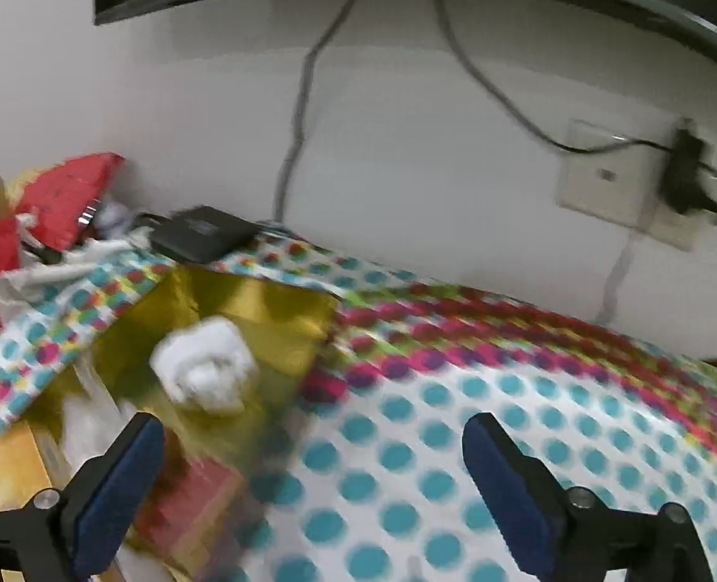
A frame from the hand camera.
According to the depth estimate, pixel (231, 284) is 31.1 cm from the camera.
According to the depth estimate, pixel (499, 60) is 29.5 cm from the camera.
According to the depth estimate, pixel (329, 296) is 28.9 cm from the camera.
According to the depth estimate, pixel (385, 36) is 31.9 cm from the camera.
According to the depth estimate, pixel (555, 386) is 29.9 cm from the camera.
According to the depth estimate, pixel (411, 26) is 30.5 cm from the camera.
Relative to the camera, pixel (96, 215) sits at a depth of 47.7 cm.
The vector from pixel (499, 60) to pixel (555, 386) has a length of 29.2 cm.
